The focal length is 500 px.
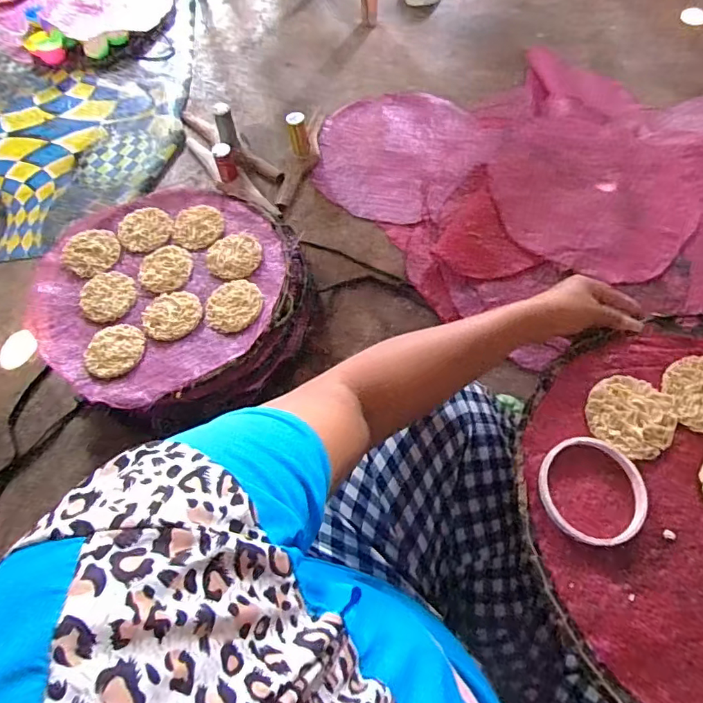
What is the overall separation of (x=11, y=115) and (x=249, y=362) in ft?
3.09

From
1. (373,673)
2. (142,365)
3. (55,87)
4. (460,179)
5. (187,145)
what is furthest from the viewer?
(55,87)

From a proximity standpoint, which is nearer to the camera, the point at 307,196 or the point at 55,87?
the point at 307,196

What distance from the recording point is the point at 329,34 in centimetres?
116.8

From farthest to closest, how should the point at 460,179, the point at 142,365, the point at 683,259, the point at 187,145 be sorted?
the point at 187,145 → the point at 460,179 → the point at 683,259 → the point at 142,365

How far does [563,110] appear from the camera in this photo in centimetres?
96.3

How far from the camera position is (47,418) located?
2.424 ft

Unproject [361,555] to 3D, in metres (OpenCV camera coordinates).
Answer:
(0.009, 0.192, 0.496)

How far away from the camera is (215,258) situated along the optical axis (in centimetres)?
71.2

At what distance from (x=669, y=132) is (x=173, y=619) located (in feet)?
3.46

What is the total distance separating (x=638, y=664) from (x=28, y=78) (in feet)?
5.08

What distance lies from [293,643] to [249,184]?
34.47 inches

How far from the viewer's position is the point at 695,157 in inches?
33.45

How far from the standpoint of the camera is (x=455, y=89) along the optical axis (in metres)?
1.07

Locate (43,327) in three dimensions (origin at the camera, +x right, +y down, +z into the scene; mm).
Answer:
(-412, -34, 662)

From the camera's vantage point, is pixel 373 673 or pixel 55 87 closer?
pixel 373 673

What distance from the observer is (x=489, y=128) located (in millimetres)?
935

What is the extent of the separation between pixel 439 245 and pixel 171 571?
74.2 cm

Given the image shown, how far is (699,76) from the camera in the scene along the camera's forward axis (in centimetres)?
99.4

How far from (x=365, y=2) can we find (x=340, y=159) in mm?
480

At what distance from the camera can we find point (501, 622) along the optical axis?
1.681 feet

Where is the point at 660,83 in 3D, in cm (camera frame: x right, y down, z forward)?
(63.1, -55.0, 100.1)
